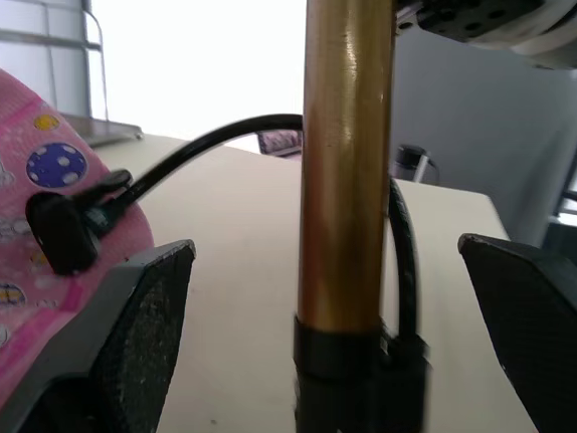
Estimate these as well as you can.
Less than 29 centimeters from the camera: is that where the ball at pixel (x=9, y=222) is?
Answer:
yes
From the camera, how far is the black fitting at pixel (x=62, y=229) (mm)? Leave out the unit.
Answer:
141
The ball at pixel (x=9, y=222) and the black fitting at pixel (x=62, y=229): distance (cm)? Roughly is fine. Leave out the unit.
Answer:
3
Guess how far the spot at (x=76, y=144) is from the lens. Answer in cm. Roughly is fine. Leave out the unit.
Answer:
19
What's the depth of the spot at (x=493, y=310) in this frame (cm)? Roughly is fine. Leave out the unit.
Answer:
8
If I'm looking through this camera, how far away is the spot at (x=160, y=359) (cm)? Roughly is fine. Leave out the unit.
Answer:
7
